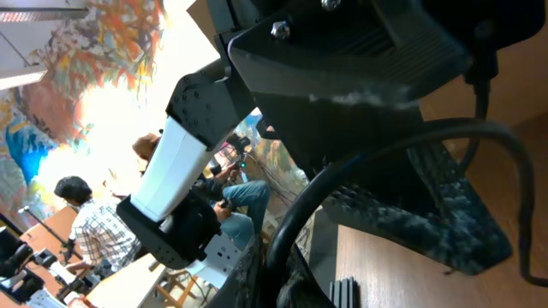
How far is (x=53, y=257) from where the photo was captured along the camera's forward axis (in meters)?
1.931

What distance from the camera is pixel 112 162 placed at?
2916 mm

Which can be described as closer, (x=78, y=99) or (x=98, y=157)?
(x=78, y=99)

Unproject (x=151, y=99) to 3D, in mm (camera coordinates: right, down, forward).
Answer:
(-1122, -498, 2599)

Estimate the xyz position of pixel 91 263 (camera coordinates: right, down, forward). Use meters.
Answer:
(-1.507, 0.930, 2.299)

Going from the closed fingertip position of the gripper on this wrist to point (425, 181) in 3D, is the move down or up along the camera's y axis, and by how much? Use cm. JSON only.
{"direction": "up", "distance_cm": 2.4}

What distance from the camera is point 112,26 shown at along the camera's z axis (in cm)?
240.0

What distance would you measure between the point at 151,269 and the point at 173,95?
5.146 ft

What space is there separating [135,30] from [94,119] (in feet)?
3.386

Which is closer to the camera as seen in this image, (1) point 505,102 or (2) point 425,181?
(2) point 425,181

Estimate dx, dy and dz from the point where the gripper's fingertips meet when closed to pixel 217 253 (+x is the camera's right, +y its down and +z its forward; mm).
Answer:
(-79, 115, 317)

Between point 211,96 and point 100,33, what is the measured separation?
2846 millimetres

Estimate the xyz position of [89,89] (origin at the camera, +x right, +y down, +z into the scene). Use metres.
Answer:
(-1.768, -0.615, 2.676)

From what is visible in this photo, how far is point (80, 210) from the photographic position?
2402 millimetres

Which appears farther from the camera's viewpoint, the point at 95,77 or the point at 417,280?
the point at 95,77

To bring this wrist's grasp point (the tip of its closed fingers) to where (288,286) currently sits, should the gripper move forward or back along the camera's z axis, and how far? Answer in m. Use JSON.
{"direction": "back", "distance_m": 0.033}

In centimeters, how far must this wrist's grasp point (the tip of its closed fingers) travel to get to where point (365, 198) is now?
4.9

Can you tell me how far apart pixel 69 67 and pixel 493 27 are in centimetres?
330.5

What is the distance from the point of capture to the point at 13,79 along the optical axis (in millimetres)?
2524

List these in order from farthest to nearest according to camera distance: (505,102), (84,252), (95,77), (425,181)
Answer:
(95,77)
(84,252)
(505,102)
(425,181)

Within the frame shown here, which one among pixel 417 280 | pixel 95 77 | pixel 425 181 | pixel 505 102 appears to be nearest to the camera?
pixel 425 181

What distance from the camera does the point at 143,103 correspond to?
263.0 cm

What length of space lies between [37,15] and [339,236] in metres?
2.696

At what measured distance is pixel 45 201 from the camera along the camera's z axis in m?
3.214

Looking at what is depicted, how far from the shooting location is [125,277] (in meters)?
1.726

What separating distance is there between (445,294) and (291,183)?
2133mm

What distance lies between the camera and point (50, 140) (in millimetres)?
2959
